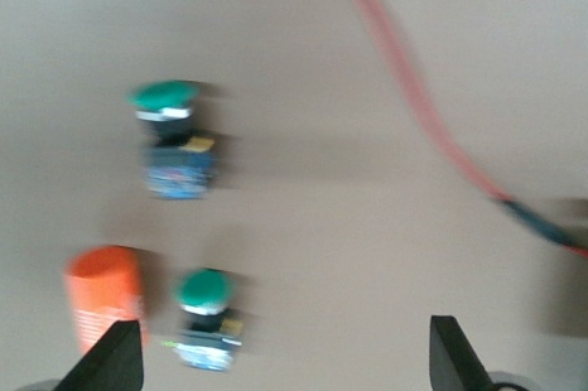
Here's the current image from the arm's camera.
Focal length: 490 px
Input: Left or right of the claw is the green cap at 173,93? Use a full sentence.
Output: Relative to my fingers, the green cap at 173,93 is on my left.
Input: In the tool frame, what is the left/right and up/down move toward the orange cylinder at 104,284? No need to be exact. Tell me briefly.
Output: Move 15 centimetres to the left and 6 centimetres down.
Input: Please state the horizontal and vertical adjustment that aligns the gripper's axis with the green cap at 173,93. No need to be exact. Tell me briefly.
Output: It's 8 centimetres to the left and 8 centimetres up.
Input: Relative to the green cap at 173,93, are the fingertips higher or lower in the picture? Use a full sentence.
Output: The fingertips are lower in the picture.
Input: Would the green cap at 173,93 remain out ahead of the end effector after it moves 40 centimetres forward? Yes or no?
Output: no
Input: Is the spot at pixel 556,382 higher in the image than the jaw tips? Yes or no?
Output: No.
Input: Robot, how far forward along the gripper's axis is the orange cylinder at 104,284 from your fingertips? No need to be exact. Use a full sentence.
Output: The orange cylinder at 104,284 lies ahead of the gripper tips, along the gripper axis, by 20 centimetres.
